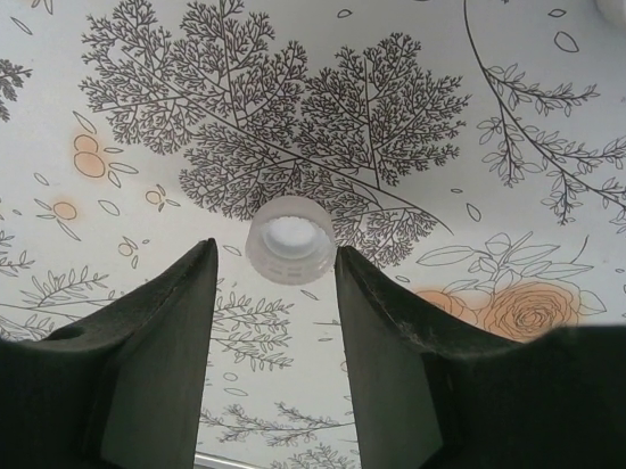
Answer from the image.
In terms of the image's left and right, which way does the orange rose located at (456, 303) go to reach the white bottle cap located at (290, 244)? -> left
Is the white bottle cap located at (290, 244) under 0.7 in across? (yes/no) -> no
